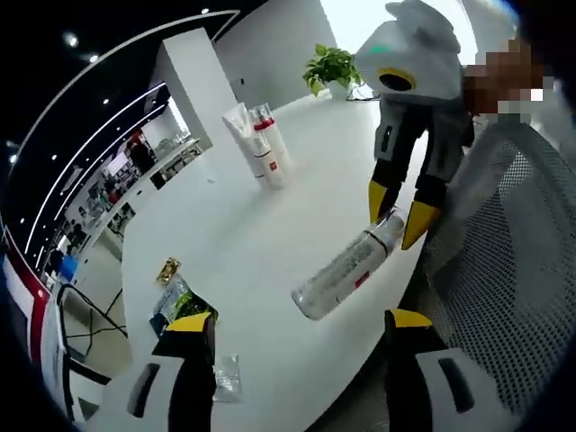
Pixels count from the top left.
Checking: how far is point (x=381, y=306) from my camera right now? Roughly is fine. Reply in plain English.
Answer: The depth of point (x=381, y=306) is 17 cm.
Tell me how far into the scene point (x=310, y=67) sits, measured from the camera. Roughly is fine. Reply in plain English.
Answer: The camera depth at point (x=310, y=67) is 80 cm.
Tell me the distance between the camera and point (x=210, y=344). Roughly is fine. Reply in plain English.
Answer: The distance from the camera to point (x=210, y=344) comes out to 8 cm.
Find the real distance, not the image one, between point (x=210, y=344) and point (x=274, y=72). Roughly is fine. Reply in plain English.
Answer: Straight-line distance, point (x=210, y=344) to point (x=274, y=72): 325 cm.
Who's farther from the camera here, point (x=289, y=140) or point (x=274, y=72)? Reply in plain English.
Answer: Between point (x=289, y=140) and point (x=274, y=72), the one lying at greater depth is point (x=274, y=72).
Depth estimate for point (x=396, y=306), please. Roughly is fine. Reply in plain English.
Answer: Point (x=396, y=306) is at a depth of 16 cm.
